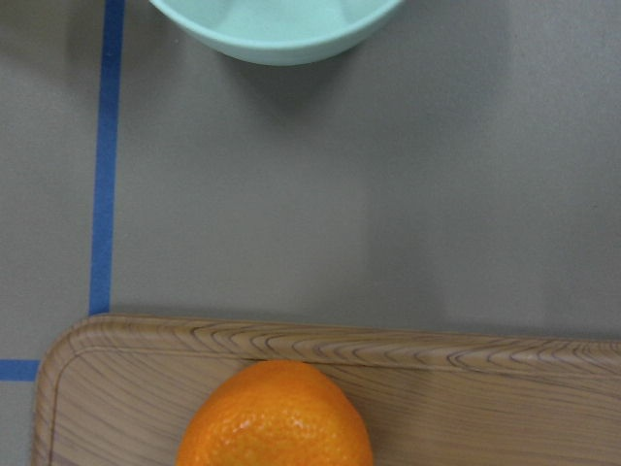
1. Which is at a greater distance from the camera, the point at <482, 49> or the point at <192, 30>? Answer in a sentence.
Of the point at <482, 49> and the point at <192, 30>, the camera is farther from the point at <482, 49>.
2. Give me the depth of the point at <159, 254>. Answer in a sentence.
The distance from the camera to the point at <159, 254> is 8.5 inches.
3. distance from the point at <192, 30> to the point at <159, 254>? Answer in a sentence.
The real-world distance between the point at <192, 30> and the point at <159, 254> is approximately 4.0 inches.
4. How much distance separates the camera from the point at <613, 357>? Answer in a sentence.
From the lens, the point at <613, 357> is about 7.8 inches away.
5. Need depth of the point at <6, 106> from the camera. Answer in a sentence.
The point at <6, 106> is at a depth of 8.7 inches.
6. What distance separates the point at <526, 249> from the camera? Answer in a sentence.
In this image, the depth of the point at <526, 249> is roughly 8.4 inches.
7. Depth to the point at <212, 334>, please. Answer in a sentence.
The estimated depth of the point at <212, 334> from the camera is 7.9 inches.
